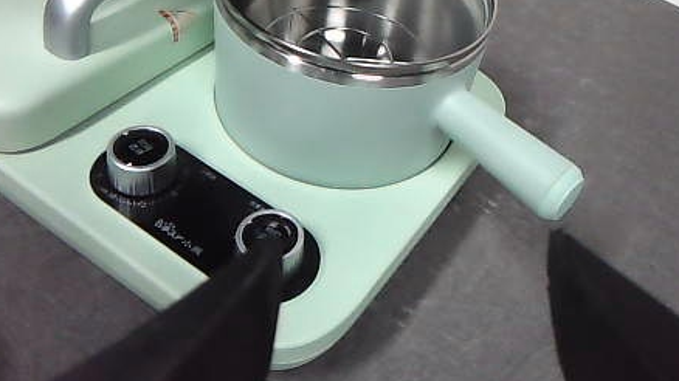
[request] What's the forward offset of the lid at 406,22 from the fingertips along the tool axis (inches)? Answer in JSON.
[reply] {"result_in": 12.5}
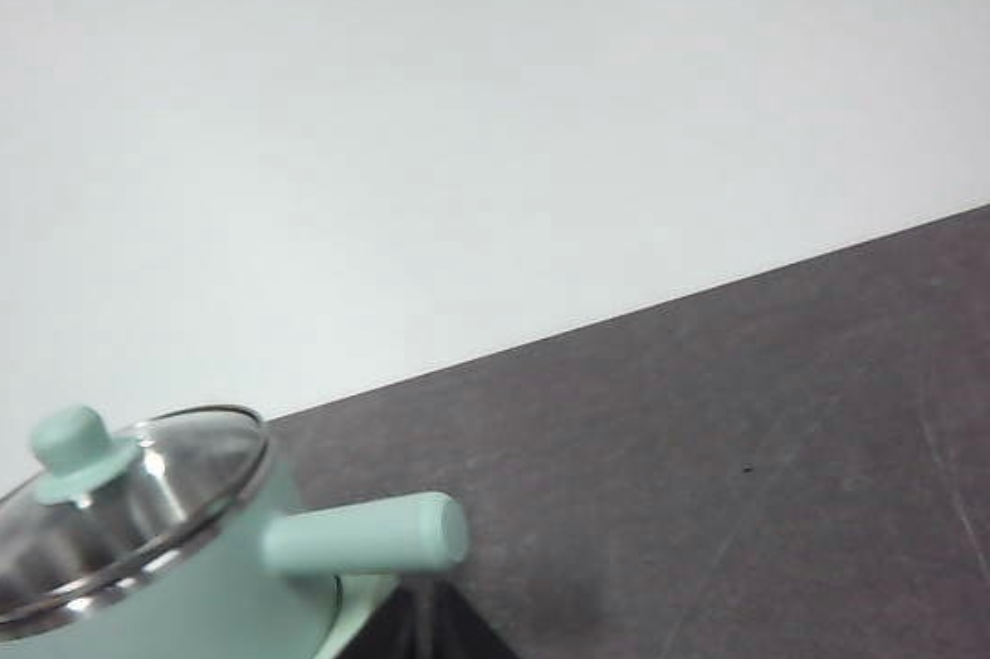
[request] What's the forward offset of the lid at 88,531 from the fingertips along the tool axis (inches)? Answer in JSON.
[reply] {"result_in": 7.5}
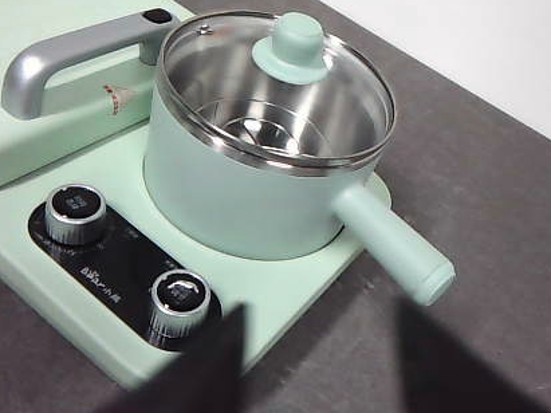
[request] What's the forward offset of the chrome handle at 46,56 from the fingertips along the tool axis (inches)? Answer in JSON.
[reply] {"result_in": 10.3}
